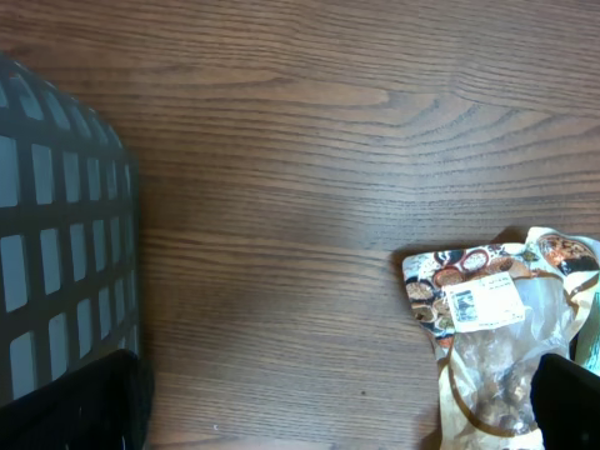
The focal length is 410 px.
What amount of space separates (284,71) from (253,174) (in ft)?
0.264

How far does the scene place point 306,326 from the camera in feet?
1.062

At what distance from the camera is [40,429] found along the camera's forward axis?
7.0cm

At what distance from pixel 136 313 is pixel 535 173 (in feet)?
1.053

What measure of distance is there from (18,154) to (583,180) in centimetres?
36.2

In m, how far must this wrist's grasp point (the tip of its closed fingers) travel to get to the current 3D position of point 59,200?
0.161

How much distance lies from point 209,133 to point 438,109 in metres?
0.176

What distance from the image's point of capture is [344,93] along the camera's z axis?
1.009ft

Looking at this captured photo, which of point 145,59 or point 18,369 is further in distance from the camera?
point 145,59

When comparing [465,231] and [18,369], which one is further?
[465,231]

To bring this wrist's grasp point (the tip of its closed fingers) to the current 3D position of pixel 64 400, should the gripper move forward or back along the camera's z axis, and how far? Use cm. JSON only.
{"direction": "back", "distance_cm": 2.0}

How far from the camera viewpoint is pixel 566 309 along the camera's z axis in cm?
28.1

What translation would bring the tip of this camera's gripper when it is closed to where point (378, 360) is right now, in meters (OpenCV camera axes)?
(0.055, 0.076, 0.228)

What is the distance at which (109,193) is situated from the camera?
10.04 inches

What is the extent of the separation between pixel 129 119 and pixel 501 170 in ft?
0.947

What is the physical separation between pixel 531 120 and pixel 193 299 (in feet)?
0.987

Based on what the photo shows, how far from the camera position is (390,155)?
31.0 centimetres

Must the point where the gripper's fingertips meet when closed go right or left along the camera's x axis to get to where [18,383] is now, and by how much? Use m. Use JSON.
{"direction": "left", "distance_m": 0.113}

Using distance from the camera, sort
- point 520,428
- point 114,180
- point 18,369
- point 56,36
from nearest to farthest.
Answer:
point 18,369, point 114,180, point 520,428, point 56,36

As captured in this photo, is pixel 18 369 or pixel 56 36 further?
pixel 56 36

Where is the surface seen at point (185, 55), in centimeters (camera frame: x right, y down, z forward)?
(-8.4, -12.6, 31.1)

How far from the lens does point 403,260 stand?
0.316 m

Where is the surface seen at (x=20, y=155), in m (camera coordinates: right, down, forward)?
(-0.108, -0.027, 0.169)

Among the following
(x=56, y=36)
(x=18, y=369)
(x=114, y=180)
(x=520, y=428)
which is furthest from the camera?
(x=56, y=36)

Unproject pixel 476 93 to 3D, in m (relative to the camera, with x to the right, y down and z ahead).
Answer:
(0.137, -0.102, 0.302)

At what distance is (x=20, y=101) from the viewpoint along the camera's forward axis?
175mm

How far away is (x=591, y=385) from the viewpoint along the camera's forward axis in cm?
7.0
